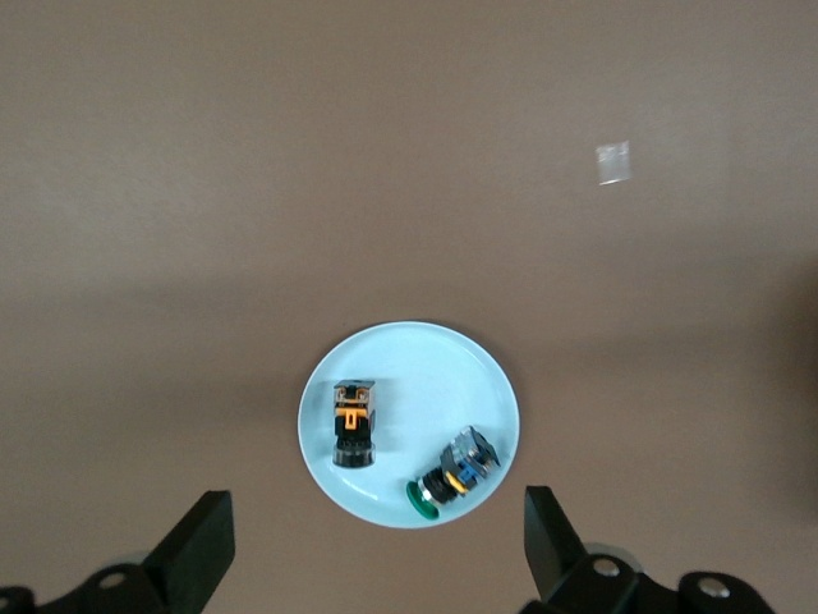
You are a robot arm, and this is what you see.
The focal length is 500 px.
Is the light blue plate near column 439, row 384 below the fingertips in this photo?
No
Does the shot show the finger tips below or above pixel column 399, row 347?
Below
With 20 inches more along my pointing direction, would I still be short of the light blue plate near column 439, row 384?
No
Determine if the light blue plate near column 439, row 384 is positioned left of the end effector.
No
